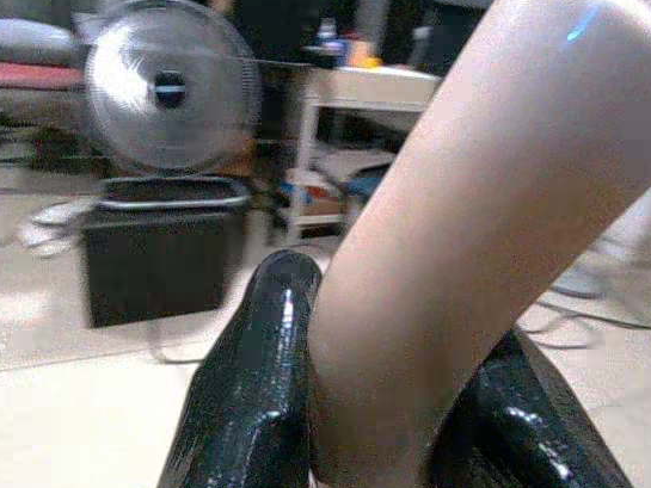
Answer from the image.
Input: Compared with point column 366, row 434, is point column 134, row 119 closer to the camera?
Output: no
Input: What's the range from the camera to point column 163, row 363 (cm)?
Output: 107.1 cm
Input: closer one? point column 308, row 319 / point column 146, row 20
Output: point column 308, row 319
Input: the depth at point column 395, row 175 (cm)?
Output: 6.1 cm
Input: how far between point column 146, row 20 and point column 134, row 119
In cm, please.
Output: 22.5 cm
Input: Checking: how far is point column 347, row 310 from point column 163, row 363 (cm)?
Output: 110.4 cm
